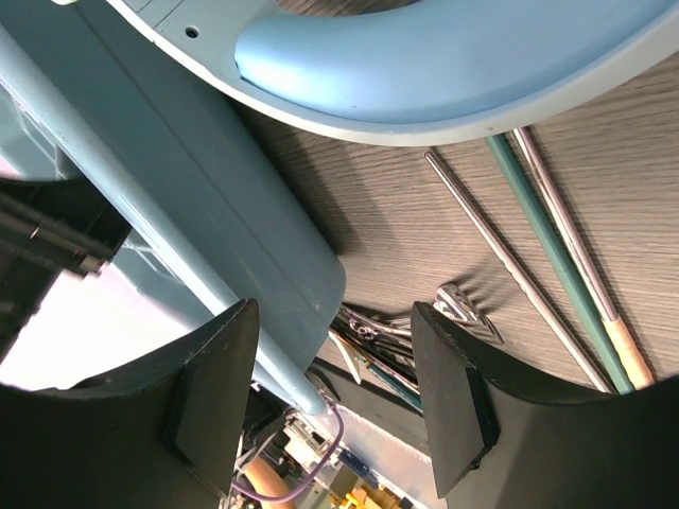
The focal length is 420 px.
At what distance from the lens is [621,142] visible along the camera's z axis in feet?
0.380

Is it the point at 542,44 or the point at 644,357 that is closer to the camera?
the point at 542,44

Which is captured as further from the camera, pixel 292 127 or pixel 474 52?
pixel 292 127

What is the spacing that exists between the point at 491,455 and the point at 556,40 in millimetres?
73

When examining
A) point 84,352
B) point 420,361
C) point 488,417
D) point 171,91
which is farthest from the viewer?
point 84,352

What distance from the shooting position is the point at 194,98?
0.199 m

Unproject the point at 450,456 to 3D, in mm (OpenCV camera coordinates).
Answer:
(25, 46, 94)

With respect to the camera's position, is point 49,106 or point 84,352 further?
point 84,352

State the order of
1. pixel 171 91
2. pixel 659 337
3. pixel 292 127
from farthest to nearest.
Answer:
pixel 292 127, pixel 171 91, pixel 659 337

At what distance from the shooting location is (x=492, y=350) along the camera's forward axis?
3.66 inches

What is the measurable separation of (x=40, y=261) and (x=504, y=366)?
29.8 cm

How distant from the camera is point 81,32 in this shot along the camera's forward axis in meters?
0.161

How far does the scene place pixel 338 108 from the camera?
119 mm

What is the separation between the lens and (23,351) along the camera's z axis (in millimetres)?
716

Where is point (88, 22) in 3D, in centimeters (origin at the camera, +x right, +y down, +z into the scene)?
(-10.1, -9.2, 16.4)

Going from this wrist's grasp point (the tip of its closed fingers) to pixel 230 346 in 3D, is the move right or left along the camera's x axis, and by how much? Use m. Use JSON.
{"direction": "left", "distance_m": 0.026}

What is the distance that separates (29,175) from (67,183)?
32.1 centimetres

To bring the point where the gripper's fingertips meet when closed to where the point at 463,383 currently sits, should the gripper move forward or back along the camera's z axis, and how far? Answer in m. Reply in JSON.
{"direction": "back", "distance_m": 0.066}

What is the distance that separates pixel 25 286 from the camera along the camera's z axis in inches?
10.82

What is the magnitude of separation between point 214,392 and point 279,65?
0.302 feet

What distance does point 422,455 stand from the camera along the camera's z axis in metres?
0.522

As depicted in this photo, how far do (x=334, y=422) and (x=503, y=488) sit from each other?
31.50 inches

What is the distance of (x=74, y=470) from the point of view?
0.051 meters

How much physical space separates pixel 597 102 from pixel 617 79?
53mm

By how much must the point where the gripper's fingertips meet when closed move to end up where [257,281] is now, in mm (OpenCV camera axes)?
(-38, -5, 51)

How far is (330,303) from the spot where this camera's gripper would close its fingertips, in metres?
0.096

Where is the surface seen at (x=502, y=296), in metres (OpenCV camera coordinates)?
(0.078, 0.020, 0.199)
